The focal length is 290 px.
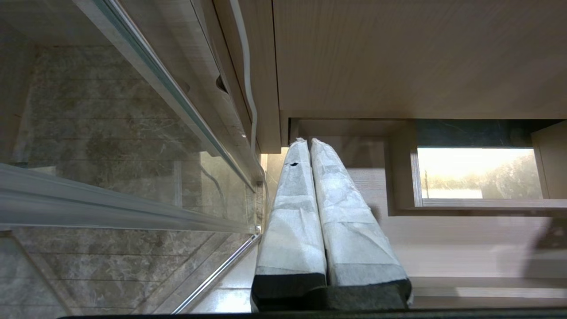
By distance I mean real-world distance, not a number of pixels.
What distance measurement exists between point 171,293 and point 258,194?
0.37 m

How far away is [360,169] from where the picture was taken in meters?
0.72

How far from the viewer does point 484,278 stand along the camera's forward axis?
2.167 ft

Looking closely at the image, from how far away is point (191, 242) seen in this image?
0.86 m

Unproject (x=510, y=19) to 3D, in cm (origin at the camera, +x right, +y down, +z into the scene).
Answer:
(24.1, -15.1, 29.8)

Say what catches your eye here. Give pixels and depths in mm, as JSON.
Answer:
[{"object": "drawer", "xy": [443, 248], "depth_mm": 695}]

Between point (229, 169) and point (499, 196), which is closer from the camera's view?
point (229, 169)

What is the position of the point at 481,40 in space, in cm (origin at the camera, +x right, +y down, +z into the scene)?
(23.3, -14.3, 32.8)

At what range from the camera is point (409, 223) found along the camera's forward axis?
0.70 m

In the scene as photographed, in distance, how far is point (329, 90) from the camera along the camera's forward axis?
44.4 centimetres

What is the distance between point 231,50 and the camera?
0.35 m

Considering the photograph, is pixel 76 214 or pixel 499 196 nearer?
pixel 76 214

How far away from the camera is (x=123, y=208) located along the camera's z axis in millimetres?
198

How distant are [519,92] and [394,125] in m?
0.23

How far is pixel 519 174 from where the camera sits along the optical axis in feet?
2.47

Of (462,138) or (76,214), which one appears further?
(462,138)

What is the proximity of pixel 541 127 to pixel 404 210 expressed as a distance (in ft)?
1.36

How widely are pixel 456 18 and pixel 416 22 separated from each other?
40 mm
